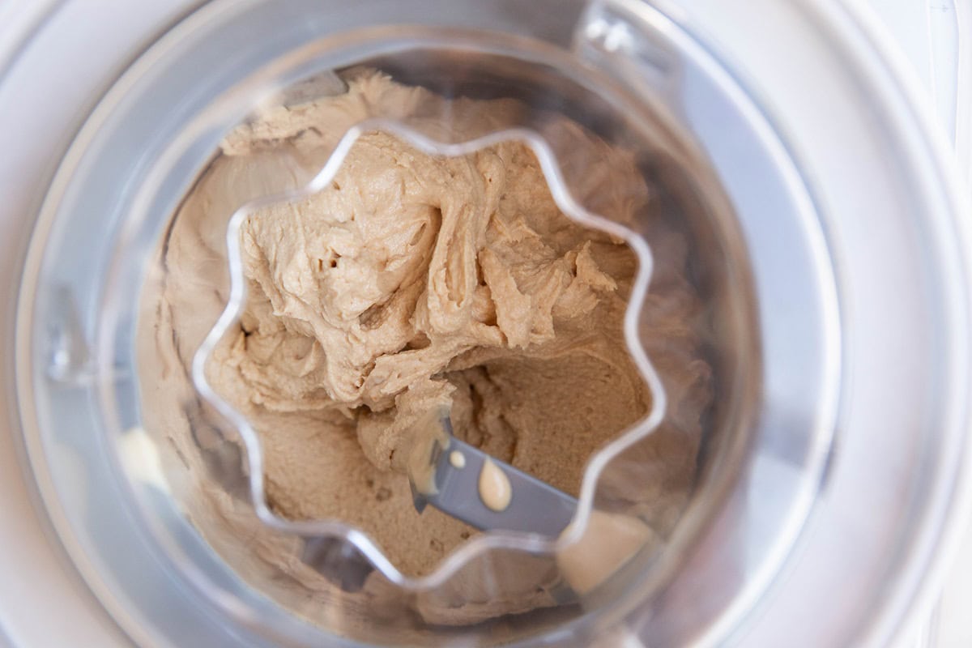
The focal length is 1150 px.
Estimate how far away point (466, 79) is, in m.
0.26
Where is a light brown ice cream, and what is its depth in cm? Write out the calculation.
Position in the image: (419, 319)
Edges: (166, 272), (706, 373)
Size in the image = sqrt((706 - 166)^2 + (373 - 272)^2) = 549 px
Actual size: about 15.1 cm
Distance = focal length * actual size / size in the image = 1150 * 15.1 / 549 = 31.6 cm
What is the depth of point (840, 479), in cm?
25.6
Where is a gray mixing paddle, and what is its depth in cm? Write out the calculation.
Position in the image: (475, 497)
Edges: (429, 458), (569, 521)
Size in the image = sqrt((569 - 429)^2 + (521 - 458)^2) = 154 px
Actual size: about 3.9 cm
Distance = focal length * actual size / size in the image = 1150 * 3.9 / 154 = 29.1 cm
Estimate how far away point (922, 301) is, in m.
0.25
